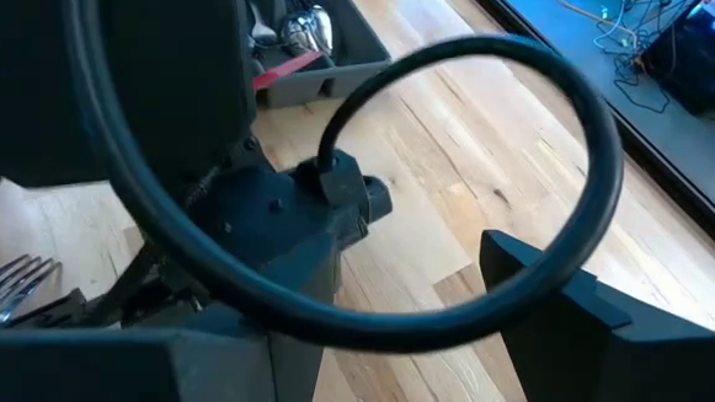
Tell me the along-axis distance from the gripper's tips to the silver fork located at (10,284).
3.6 in

Work out how much the end effector should move sideways and vertically to point at the silver fork located at (10,284).
left 8.6 in; down 3.0 in

